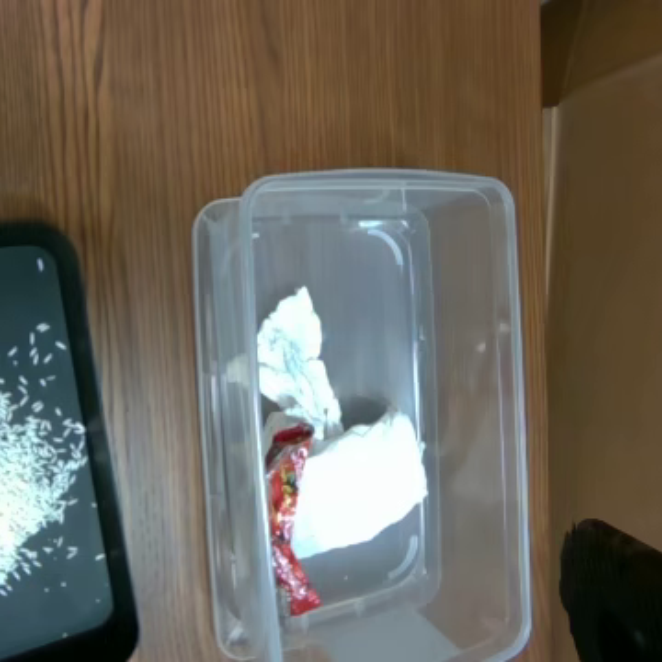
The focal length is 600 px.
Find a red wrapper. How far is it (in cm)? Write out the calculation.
Position in the image: (293, 440)
Edges: (288, 429), (296, 615)
Apparent size = sqrt((296 - 288)^2 + (615 - 429)^2) = 186 px
Physical size ≈ 12.7 cm
Distance from the camera = focal length * physical size / apparent size = 600 * 12.7 / 186 = 41.0 cm
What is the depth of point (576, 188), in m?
0.562
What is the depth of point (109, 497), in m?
0.387
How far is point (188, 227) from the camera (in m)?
0.404
